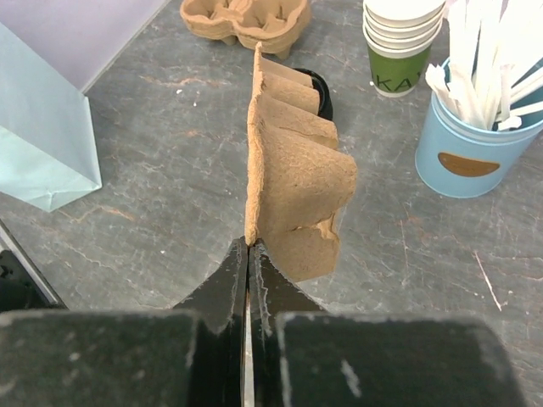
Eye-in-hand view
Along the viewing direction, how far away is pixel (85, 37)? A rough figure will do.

Its depth is about 72 centimetres.

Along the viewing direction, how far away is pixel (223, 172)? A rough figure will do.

Its depth is about 56 centimetres.

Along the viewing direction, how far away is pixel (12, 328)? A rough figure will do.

Its depth is about 3 centimetres.

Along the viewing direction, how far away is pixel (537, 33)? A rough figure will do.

Its depth is about 33 centimetres.

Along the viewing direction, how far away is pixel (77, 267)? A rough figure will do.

Its depth is about 56 centimetres.

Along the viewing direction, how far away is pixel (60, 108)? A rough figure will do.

Its depth is about 58 centimetres.

